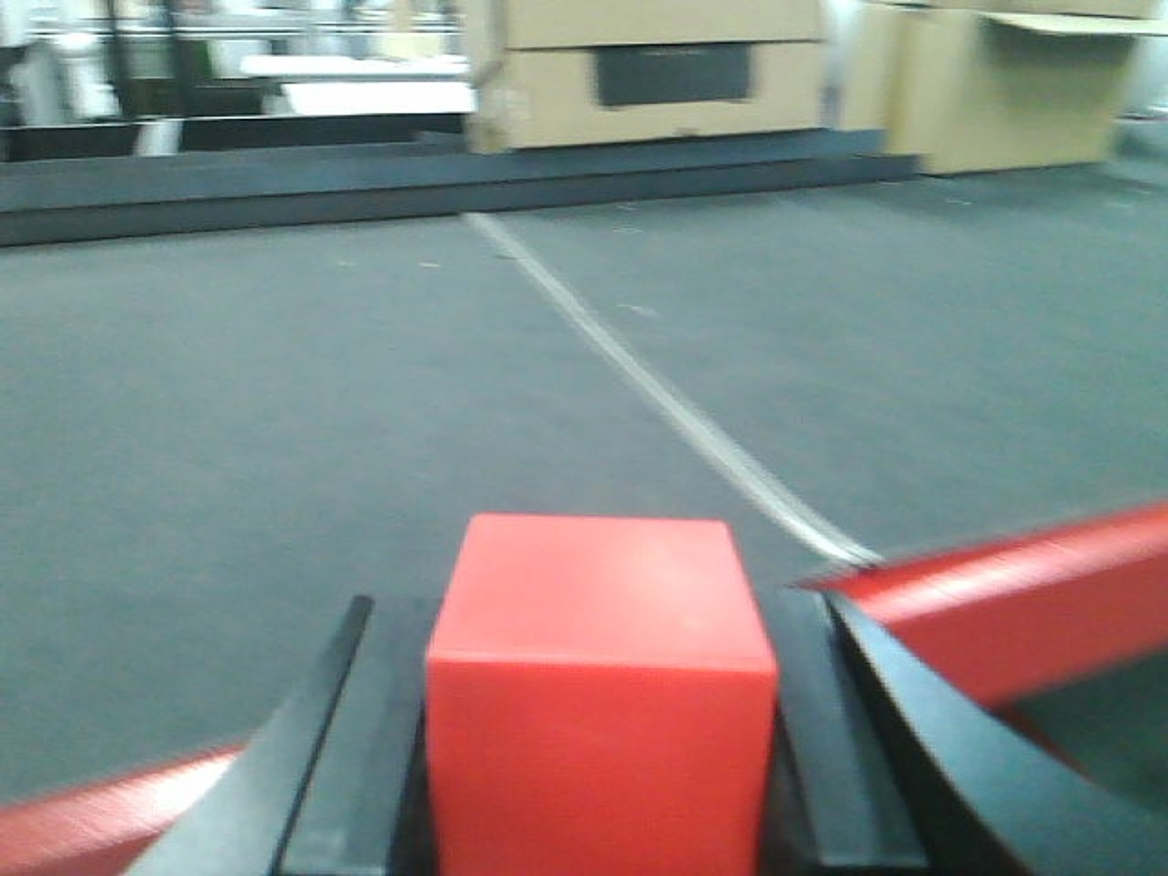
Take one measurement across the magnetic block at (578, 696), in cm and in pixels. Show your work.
Real size ≈ 3.4 cm
Opposite edges: (425, 693), (775, 700)
Size in pixels = √((775 − 425)² + (700 − 693)²) = 350 px
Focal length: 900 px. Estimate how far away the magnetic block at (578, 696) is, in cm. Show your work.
Distance from the camera = focal length × real size / size in pixels = 900 × 3.4 / 350 = 8.7 cm
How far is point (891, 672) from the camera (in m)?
0.092
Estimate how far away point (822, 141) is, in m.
1.394
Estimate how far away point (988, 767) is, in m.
0.079
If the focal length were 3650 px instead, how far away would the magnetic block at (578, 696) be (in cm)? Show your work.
Distance from the camera = focal length × real size / size in pixels = 3650 × 3.4 / 350 = 35.5 cm
